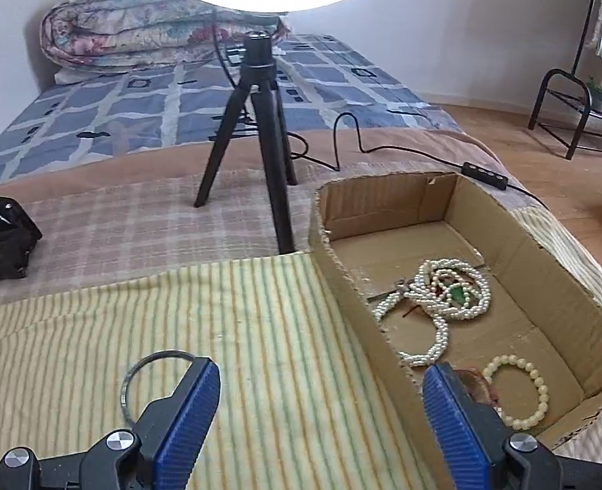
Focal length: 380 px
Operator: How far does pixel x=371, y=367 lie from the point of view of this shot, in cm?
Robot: That's 25.8 cm.
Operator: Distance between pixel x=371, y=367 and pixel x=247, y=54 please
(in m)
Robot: Somewhere around 0.264 m.
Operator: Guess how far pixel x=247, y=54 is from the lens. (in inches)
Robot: 11.2 in or so.
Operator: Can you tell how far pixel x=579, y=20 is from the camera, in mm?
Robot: Approximately 1440 mm.
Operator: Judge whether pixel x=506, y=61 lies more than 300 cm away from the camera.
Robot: No.
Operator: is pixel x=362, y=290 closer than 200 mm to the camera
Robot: No.
